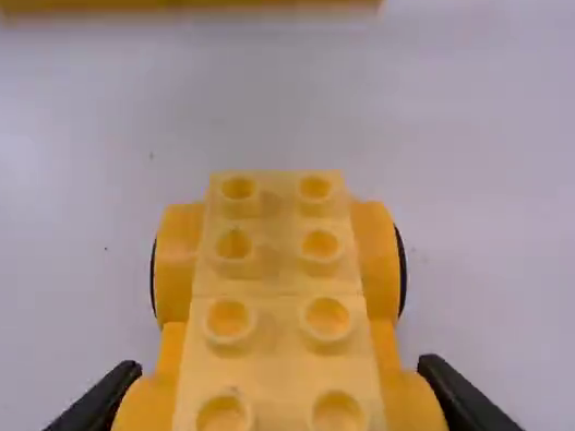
How far is the spot at pixel (395, 143) located from the spot at pixel (168, 364) (inches)?

5.4

which is deeper the spot at pixel (492, 222) or the spot at pixel (267, 259)

spot at pixel (492, 222)

Looking at this photo, what's the depth of the spot at pixel (318, 58) (inches)?

9.4

The spot at pixel (241, 35) closer than the spot at pixel (168, 364)?

no

Along the viewing direction, how far away is the spot at pixel (395, 143) (inches)?

7.2

Quick one: depth of the spot at pixel (338, 234) (inches)?

3.6

